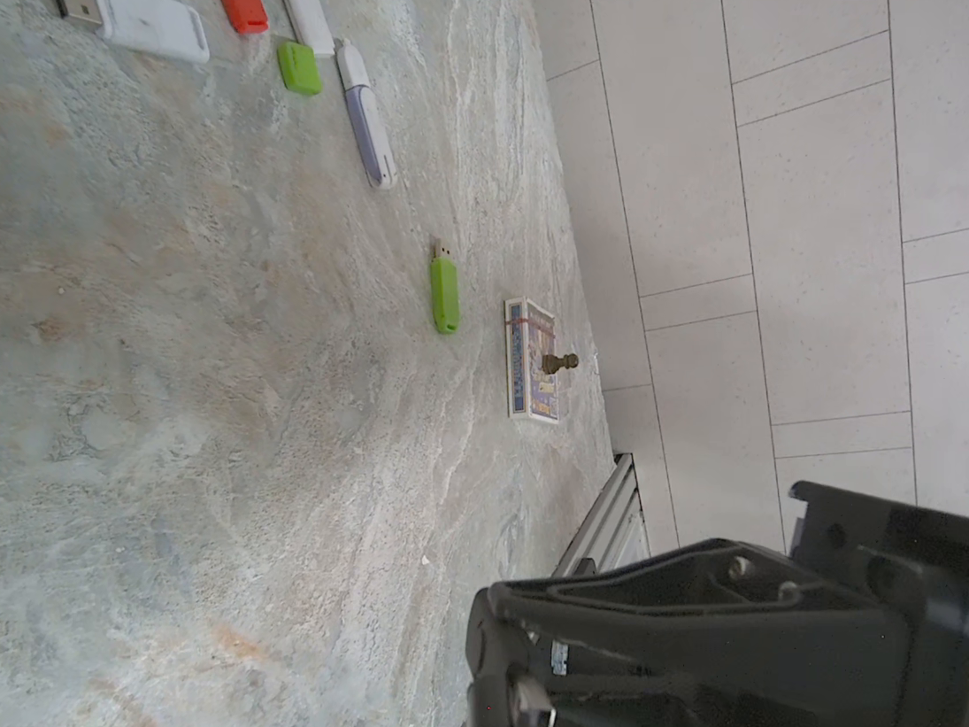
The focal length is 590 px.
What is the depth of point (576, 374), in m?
0.594
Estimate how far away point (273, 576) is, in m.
0.242
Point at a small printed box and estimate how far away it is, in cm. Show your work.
Pixel: (532, 399)
Endpoints: (530, 301), (533, 418)
Size in pixels = √((533 − 530)² + (418 − 301)²) = 117 px
True size ≈ 8.5 cm
Depth = focal length × true size / size in pixels = 590 × 8.5 / 117 = 42.9 cm
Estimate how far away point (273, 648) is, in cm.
24.0
